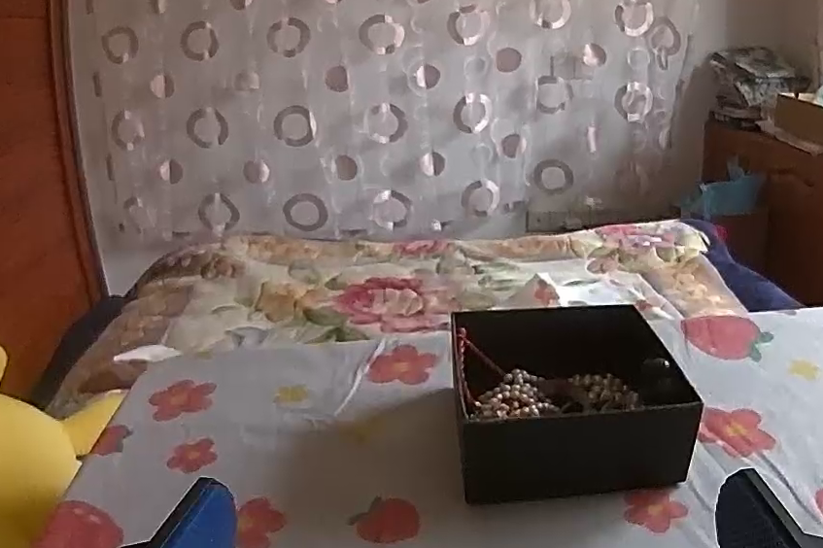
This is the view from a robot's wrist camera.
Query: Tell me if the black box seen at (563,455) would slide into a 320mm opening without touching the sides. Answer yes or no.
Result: Yes
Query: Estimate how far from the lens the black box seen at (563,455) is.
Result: 29.8cm
